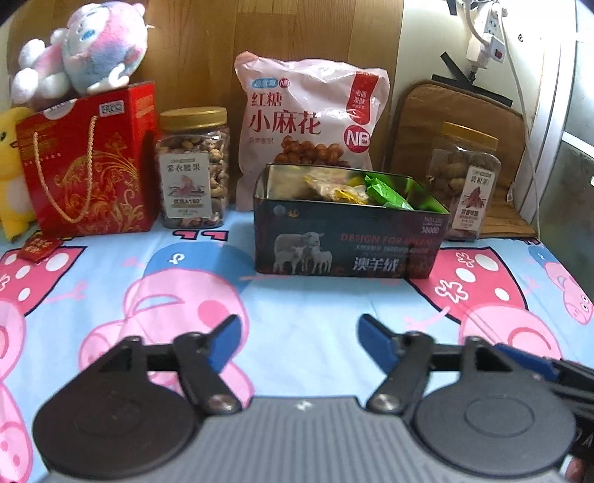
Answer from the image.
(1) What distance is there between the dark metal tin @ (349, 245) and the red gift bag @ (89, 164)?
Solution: About 318 millimetres
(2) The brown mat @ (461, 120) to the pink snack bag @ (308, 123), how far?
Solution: About 307 millimetres
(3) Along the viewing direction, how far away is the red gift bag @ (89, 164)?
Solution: About 242 millimetres
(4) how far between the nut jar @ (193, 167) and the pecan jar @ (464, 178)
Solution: About 361 millimetres
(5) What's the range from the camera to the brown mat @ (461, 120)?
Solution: About 415 millimetres
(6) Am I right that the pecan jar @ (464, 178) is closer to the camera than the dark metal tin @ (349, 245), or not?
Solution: Nope
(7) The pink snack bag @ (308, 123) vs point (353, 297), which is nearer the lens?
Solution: Point (353, 297)
